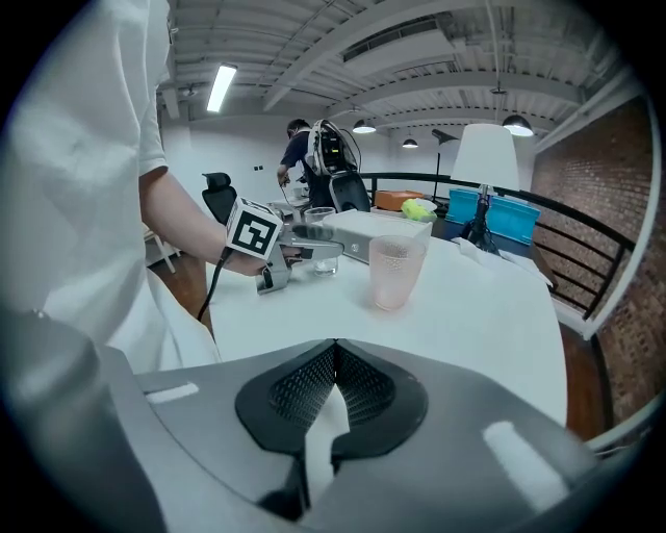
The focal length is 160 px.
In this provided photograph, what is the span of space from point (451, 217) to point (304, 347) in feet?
2.689

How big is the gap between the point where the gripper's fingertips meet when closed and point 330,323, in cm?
12.2

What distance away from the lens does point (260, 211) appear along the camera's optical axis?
0.196m

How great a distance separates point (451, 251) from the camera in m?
0.382

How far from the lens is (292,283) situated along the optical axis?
31.3 centimetres

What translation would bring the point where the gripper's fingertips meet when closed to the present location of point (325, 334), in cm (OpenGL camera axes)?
(-0.8, -4.6, -10.1)

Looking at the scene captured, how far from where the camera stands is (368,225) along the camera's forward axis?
36.6cm

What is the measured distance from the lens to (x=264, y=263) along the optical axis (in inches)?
10.18

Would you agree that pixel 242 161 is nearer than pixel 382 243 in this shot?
No

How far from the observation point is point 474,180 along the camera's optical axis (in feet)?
1.048

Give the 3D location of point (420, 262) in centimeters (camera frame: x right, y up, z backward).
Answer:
(10.9, 0.1, -18.8)

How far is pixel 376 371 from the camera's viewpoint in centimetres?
6.8

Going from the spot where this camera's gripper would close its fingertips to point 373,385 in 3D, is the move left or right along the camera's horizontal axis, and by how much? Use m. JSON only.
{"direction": "right", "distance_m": 0.026}

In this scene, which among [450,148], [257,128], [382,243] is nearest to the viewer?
[382,243]

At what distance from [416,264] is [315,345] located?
15.5cm

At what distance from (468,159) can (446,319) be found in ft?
1.478

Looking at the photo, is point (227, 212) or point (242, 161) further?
point (242, 161)

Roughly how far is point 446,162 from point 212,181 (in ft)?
18.377

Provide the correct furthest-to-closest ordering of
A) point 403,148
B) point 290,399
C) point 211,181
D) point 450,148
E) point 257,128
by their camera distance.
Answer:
point 403,148
point 257,128
point 211,181
point 450,148
point 290,399

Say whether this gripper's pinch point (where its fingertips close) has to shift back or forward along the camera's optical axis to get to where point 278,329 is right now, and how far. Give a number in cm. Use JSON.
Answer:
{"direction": "forward", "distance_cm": 11.1}

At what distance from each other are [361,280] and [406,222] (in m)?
0.200

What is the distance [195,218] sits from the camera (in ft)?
0.717

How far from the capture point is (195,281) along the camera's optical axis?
67.66 inches

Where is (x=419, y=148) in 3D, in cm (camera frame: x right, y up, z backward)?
(269.7, 371.2, -404.3)

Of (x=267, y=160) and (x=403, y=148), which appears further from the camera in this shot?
(x=403, y=148)

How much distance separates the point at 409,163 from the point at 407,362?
6.091 metres

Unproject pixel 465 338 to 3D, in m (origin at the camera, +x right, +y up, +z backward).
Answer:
(0.179, -0.104, -0.168)
